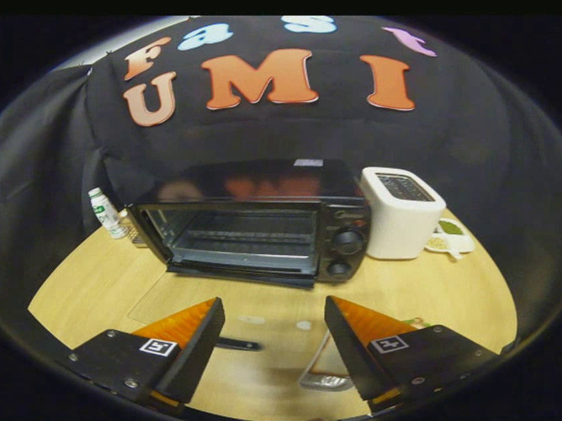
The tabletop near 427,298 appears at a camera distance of 29.4 cm.
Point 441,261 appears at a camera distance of 36.6 cm.
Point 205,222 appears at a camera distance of 50.9 cm.
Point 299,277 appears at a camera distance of 35.6 cm.
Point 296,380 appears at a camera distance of 20.1 cm.
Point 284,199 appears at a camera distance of 26.6 cm.
